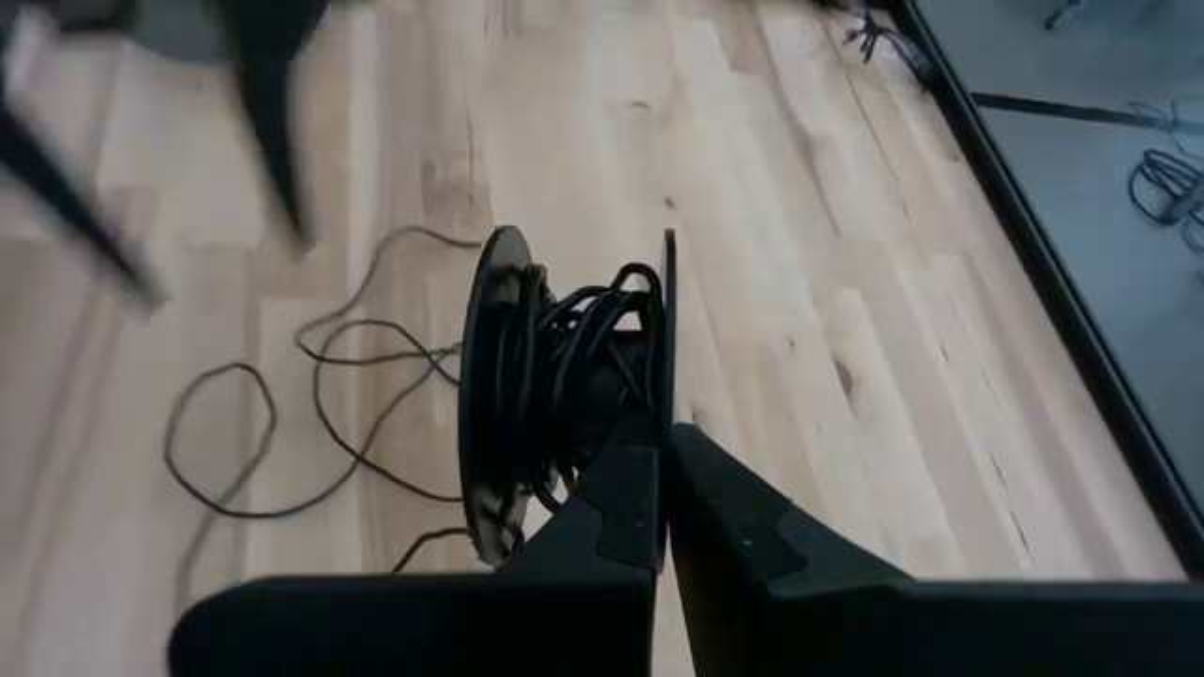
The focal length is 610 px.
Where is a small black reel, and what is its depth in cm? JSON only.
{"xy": [561, 373], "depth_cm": 12.1}
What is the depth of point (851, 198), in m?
0.495
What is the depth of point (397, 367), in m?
0.333
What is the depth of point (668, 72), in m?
0.505
